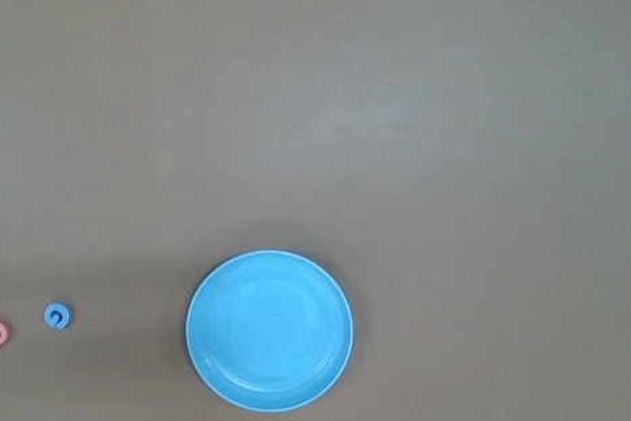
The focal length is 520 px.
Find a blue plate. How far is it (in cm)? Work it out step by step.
Pixel: (269, 316)
Edge pixels: (186, 330), (351, 330)
Span in pixels = 351 - 186 = 165 px
True span ≈ 19.6 cm
Distance from the camera = focal length · true span / span in pixels = 520 · 19.6 / 165 = 61.8 cm
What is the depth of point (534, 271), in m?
0.61
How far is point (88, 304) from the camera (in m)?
0.65
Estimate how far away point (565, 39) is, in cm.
57.5
